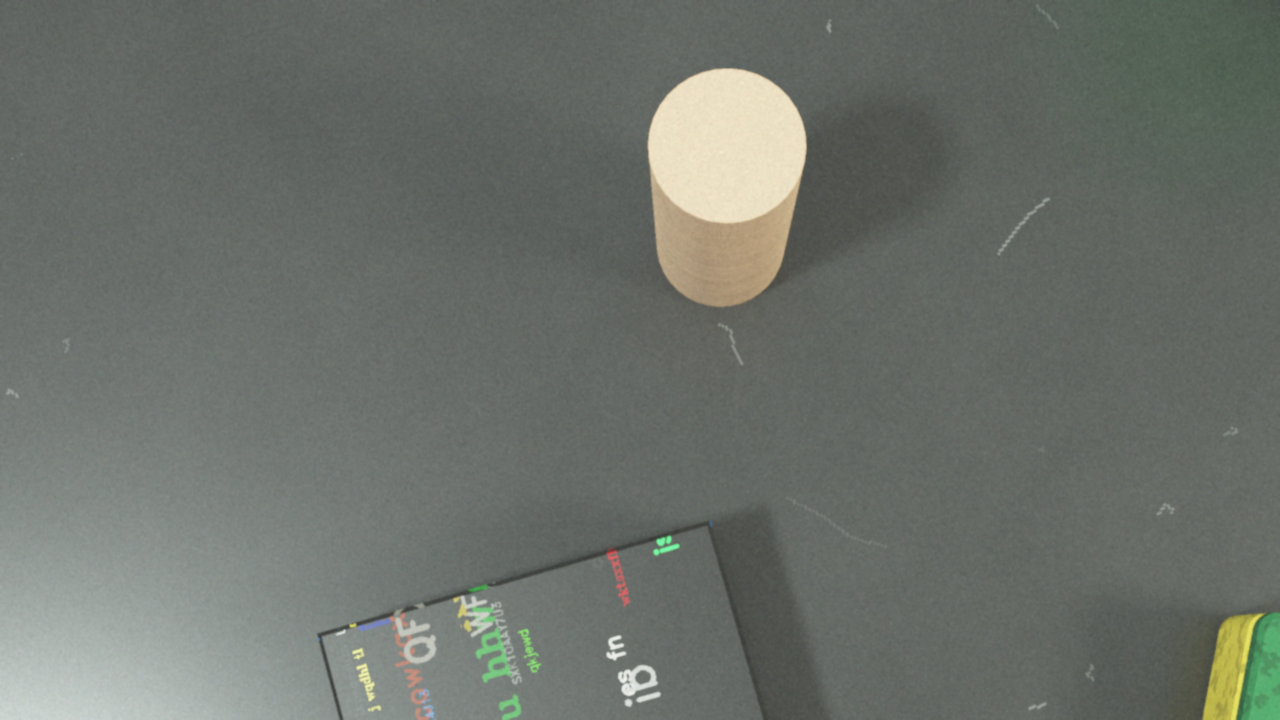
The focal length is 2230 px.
Query: What's the z-distance of point [765, 192] from the camera?
A) 0.647m
B) 0.334m
Result: B
Query: In the actual world, the cylinder at pixel [724, 183] is how far from point [654, 137] in m?
Result: 0.013m
Query: Tell me how far into the scene the cylinder at pixel [724, 183] sits, measured from the camera.
A) 0.335m
B) 0.142m
C) 0.218m
Result: A
Query: Report the depth value at point [634, 719].
A) 0.201m
B) 0.375m
Result: B
Query: Estimate, in the real 3D scene, the distance from point [339, 349] to point [634, 719].
A) 0.136m
B) 0.092m
Result: B
Query: How far is point [235, 247] from me, looking through this camera?
A) 0.417m
B) 0.640m
Result: A
Query: Tell me how far into the scene point [296, 555] sits, measured from the camera.
A) 0.194m
B) 0.409m
C) 0.282m
D) 0.134m
Result: B
Query: Estimate the camera's range to point [339, 349].
A) 0.186m
B) 0.125m
C) 0.278m
D) 0.414m
Result: D
